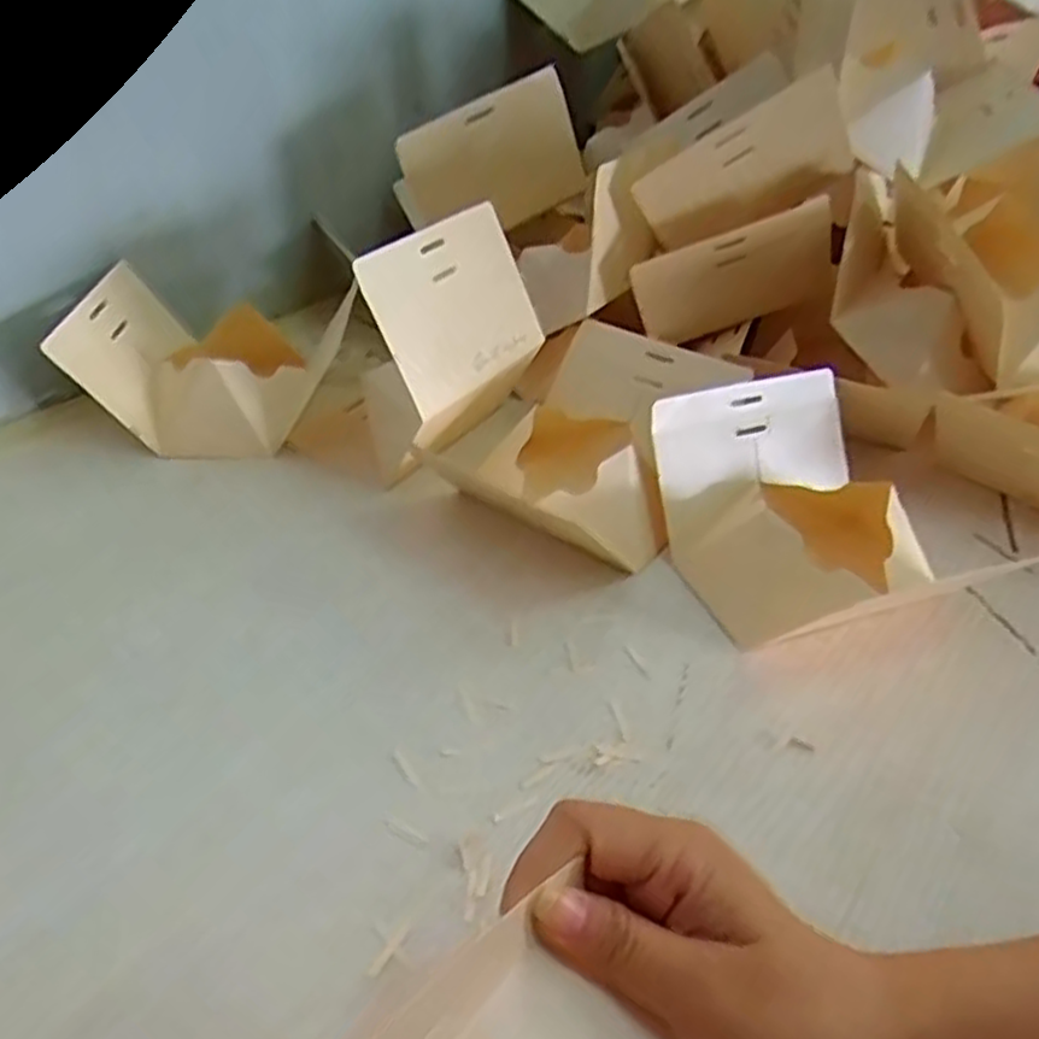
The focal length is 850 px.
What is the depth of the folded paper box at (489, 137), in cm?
60.7
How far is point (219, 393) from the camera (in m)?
0.543
